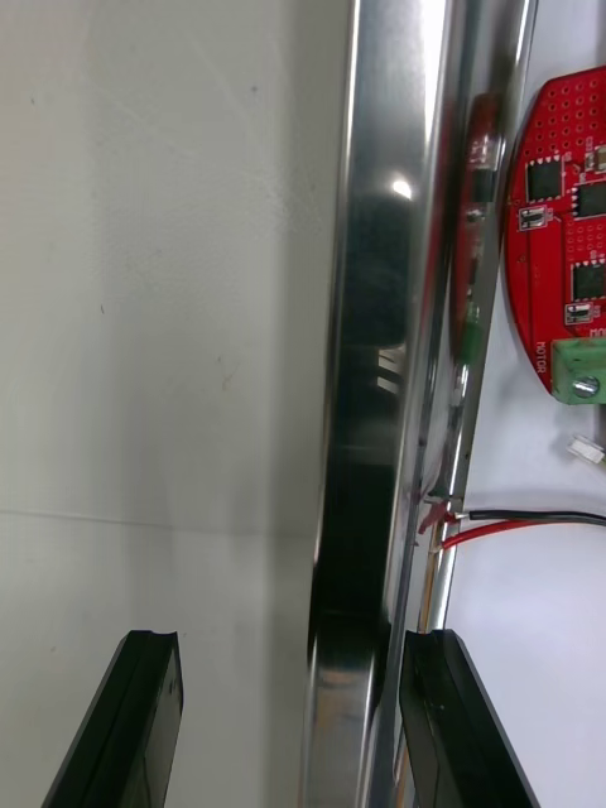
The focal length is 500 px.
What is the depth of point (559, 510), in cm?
10.3
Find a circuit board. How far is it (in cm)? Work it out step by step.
Pixel: (556, 200)
Opposite edges: (555, 78), (555, 394)
Span in the image = 394 - 78 = 316 px
Actual span ≈ 5.1 cm
Depth = focal length · actual span / span in the image = 500 · 5.1 / 316 = 8.1 cm
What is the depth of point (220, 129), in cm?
8.9
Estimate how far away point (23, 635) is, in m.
0.13
